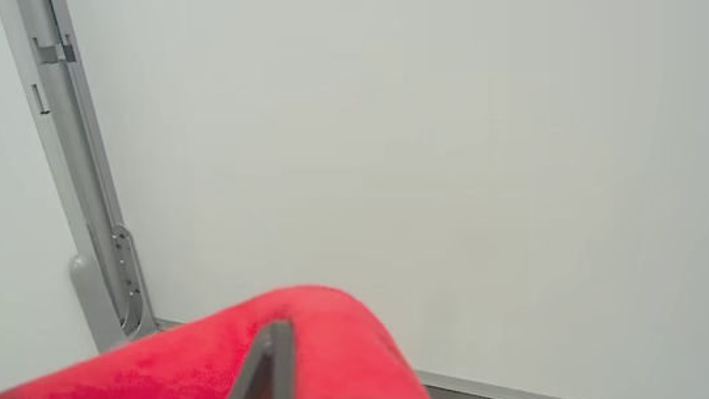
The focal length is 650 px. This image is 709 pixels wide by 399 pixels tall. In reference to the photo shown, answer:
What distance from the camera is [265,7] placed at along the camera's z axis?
713 millimetres

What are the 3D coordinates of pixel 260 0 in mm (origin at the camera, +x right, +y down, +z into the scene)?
(-102, -210, 712)

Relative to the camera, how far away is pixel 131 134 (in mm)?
848

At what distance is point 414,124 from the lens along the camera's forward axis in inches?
27.36

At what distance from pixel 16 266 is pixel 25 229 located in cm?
4.5

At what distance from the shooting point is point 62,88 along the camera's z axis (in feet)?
2.663

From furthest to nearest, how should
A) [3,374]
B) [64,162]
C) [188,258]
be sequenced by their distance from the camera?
[188,258] > [64,162] > [3,374]

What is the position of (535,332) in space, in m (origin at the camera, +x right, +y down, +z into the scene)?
(0.199, 0.149, 0.725)

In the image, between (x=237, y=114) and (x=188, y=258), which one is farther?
(x=188, y=258)

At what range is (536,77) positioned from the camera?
0.634 m

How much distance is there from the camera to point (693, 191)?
0.617 meters

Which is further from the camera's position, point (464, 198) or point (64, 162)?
point (64, 162)

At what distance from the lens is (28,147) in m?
0.730

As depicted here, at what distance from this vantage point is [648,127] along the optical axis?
2.011 ft

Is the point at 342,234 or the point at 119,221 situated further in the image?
the point at 119,221

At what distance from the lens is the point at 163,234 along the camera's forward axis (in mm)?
896

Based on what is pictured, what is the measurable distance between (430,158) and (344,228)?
5.46 inches

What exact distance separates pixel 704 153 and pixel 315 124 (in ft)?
1.229

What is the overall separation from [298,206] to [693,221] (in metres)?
0.410

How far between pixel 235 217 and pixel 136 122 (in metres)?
0.181

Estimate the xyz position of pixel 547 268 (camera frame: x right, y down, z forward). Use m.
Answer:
(0.200, 0.074, 0.695)

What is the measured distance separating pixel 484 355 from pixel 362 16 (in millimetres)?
401

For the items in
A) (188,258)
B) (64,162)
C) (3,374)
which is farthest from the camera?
(188,258)
